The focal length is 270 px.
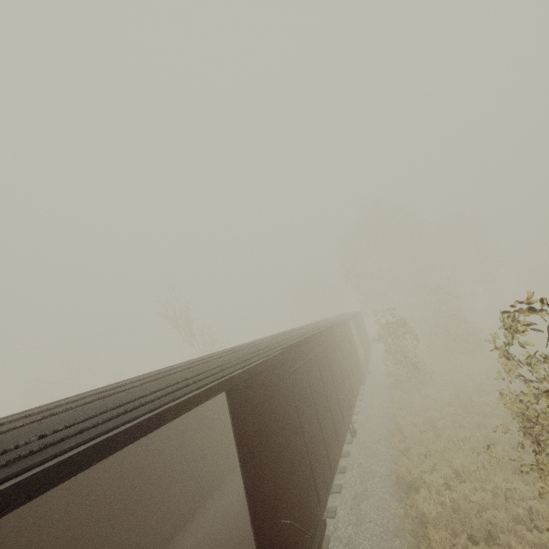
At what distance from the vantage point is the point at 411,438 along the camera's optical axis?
10797 mm

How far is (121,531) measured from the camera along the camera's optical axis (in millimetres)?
5383

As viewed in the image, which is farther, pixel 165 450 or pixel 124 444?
pixel 165 450

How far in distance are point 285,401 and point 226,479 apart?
4.61m

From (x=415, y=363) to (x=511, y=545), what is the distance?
11.0 meters

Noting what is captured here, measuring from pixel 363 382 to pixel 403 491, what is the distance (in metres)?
6.94

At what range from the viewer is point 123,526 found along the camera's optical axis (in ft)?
17.8

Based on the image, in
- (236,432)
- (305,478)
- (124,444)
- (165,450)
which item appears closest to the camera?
(124,444)

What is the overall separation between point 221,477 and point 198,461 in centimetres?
121

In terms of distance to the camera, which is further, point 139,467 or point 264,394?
point 139,467

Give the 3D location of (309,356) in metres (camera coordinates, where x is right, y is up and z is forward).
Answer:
(1.05, -2.48, 8.32)

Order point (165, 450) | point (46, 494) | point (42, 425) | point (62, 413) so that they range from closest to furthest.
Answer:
1. point (42, 425)
2. point (62, 413)
3. point (46, 494)
4. point (165, 450)

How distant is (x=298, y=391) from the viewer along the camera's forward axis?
265 inches

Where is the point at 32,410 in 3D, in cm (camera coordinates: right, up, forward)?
(-323, -181, 366)

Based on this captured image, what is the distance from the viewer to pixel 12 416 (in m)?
3.47

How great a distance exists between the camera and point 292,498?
4.99 metres

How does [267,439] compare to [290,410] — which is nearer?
[267,439]

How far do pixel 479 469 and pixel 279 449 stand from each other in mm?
7890

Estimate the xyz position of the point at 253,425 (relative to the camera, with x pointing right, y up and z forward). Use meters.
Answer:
(-0.35, -2.49, 4.53)

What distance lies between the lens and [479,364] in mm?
18172

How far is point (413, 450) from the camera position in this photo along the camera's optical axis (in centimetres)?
1035

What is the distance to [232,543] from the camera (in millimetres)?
5695
